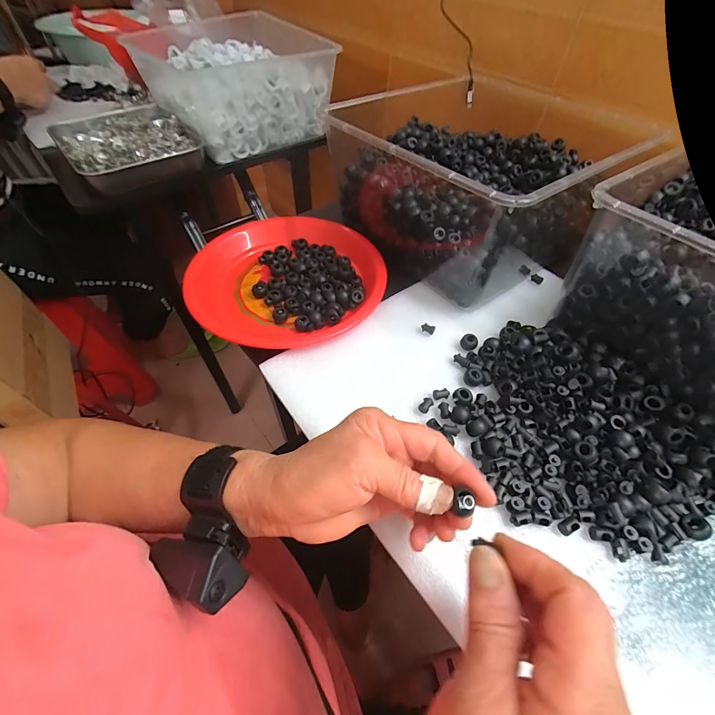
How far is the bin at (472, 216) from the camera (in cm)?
43.1
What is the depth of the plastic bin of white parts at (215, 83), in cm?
67.3
